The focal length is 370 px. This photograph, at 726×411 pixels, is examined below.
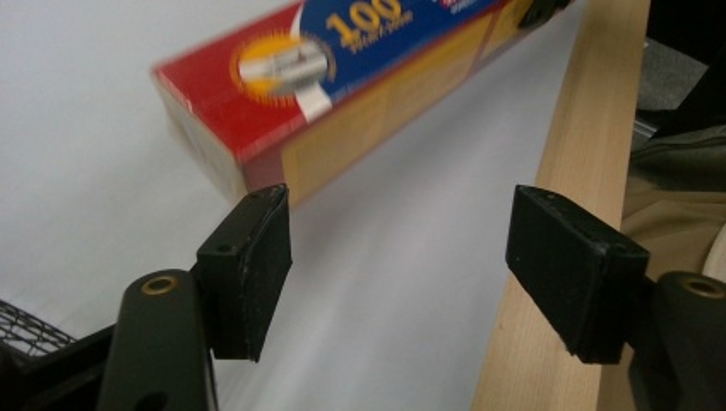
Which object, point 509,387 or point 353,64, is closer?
point 353,64

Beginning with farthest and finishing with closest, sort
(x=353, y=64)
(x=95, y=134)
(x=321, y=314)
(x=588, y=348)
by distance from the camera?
1. (x=95, y=134)
2. (x=321, y=314)
3. (x=353, y=64)
4. (x=588, y=348)

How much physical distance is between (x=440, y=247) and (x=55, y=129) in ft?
0.760

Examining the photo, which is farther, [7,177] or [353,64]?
[7,177]

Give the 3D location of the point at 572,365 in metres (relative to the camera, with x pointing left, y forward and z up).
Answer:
(-0.122, 0.215, -0.093)

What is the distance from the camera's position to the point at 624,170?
0.284 meters

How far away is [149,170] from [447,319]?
0.609 feet

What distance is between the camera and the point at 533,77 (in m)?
0.285

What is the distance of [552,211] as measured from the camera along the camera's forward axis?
0.085 meters

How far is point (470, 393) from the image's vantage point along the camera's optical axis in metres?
0.188

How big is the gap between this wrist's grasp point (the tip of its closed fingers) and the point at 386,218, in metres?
0.108

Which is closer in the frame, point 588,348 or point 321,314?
point 588,348

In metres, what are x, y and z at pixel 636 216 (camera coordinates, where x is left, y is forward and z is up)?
(-0.204, 0.276, -0.008)

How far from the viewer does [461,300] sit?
0.206 m

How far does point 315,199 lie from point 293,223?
0.064 ft

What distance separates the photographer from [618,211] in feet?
0.877

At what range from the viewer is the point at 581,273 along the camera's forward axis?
0.074 m

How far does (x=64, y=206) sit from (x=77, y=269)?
0.122 ft

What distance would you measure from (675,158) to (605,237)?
42.2 cm

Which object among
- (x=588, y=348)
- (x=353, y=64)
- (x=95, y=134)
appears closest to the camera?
(x=588, y=348)

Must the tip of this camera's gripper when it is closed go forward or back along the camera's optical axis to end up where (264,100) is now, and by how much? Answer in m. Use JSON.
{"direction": "forward", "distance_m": 0.030}

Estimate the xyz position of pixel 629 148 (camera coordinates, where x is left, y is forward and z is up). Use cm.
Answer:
(-21.3, 29.5, 4.6)

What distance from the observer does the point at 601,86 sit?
0.319 metres

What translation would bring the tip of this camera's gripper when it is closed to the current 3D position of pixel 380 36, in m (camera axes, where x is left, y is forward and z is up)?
(0.002, 0.048, 0.075)

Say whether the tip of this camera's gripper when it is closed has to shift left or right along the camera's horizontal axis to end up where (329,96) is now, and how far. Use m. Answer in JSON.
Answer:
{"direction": "left", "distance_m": 0.023}

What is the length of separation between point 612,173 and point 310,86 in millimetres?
250

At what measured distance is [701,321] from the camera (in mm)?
58
